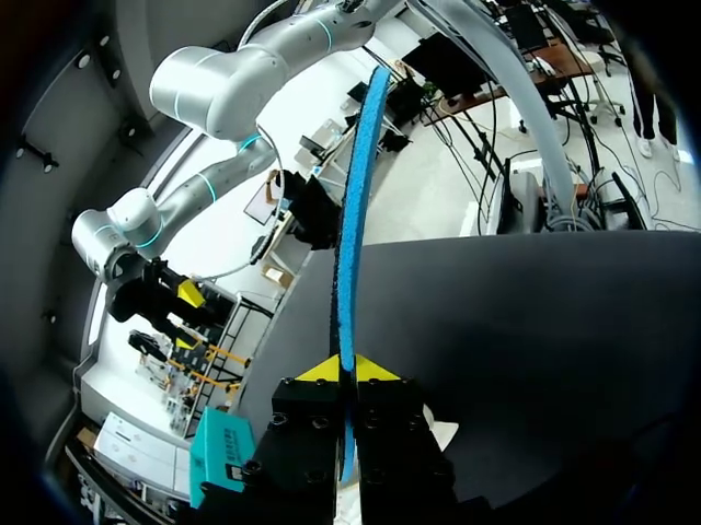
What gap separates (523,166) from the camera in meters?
1.19

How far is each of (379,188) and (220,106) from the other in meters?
2.97

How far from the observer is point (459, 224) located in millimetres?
1484

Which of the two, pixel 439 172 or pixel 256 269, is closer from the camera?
pixel 439 172

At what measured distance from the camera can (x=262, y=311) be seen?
2949 millimetres

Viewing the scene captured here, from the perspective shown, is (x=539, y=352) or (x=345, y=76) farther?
(x=345, y=76)

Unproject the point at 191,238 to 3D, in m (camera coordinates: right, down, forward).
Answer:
(-2.073, -0.383, 2.525)

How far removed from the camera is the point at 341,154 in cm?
352.0

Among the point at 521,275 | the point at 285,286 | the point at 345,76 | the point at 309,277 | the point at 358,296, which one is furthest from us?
the point at 345,76

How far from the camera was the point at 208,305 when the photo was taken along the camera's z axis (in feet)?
7.34

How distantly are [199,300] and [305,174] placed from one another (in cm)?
325.3

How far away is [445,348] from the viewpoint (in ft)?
0.91

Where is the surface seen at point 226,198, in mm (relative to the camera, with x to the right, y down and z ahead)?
(-1649, -938, 2710)

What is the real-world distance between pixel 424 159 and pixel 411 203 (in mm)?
769

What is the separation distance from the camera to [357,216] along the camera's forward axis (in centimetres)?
6.8

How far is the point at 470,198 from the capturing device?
1.50 m

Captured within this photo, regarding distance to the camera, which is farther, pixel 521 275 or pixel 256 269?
pixel 256 269

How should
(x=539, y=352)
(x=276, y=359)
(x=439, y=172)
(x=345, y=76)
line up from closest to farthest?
(x=539, y=352), (x=276, y=359), (x=439, y=172), (x=345, y=76)

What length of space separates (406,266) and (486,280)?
0.582ft

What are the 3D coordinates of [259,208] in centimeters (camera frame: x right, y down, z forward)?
(-118.6, -79.2, 283.7)

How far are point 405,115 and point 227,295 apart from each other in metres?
4.21

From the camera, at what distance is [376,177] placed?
330.4 cm

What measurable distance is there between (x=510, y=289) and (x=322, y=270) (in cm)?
60.7
